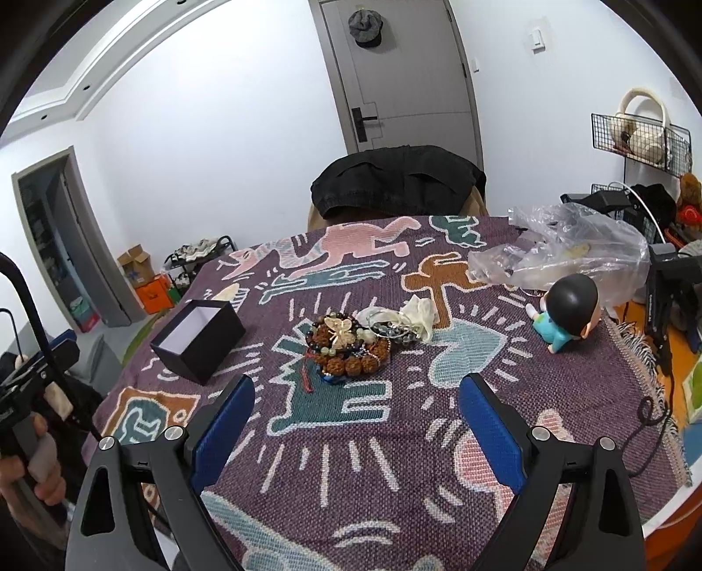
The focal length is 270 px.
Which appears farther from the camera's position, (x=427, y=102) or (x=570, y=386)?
(x=427, y=102)

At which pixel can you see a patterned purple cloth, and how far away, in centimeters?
[395,439], 21.4 centimeters

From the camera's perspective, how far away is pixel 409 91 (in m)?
1.27

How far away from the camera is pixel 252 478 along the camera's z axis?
7.92 inches

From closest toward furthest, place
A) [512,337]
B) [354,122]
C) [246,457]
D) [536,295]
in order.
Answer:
[246,457] < [512,337] < [536,295] < [354,122]

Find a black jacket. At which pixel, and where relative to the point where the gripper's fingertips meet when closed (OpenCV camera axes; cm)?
[395, 185], offset (11.0, -36.3, 57.1)

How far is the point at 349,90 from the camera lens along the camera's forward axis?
1282mm

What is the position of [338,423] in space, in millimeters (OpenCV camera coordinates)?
(-16, 113, 236)

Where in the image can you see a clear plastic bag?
(566,250)

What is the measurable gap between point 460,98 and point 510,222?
1.50 meters

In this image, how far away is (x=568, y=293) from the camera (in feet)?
0.67

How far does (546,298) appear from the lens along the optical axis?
23.6cm

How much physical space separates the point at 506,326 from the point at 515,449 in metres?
0.27

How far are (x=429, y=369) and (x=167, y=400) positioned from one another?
353mm

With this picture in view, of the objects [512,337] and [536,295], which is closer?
[512,337]

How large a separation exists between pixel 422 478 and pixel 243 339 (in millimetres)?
313

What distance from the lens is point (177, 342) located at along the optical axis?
33.9 cm

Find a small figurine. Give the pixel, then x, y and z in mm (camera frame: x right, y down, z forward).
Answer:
(566,316), at (205, 14, 203)

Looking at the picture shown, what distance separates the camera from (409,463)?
19.5 cm

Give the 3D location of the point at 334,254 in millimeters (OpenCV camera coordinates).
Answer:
(-42, -96, 544)

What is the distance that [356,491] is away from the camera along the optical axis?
0.18 metres
